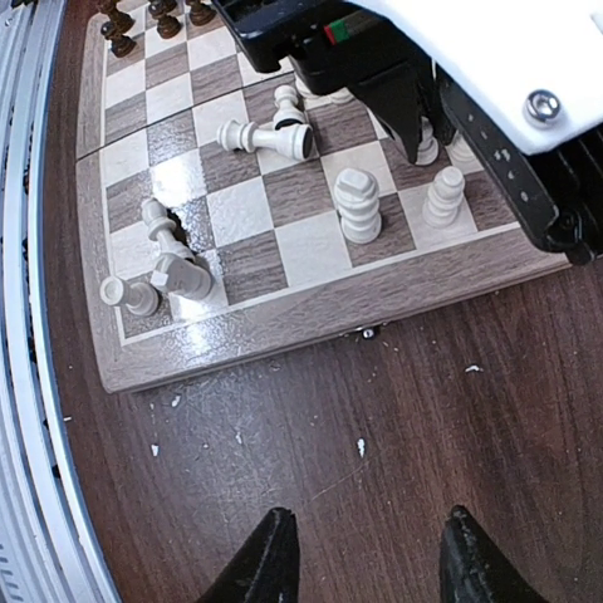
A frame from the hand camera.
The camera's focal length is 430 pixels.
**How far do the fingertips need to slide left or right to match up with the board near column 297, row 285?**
Probably 1.2 in to the left.

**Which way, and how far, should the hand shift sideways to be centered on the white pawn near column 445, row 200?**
Something like 1.3 in to the right.

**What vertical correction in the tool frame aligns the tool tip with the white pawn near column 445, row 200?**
2.2 in up.

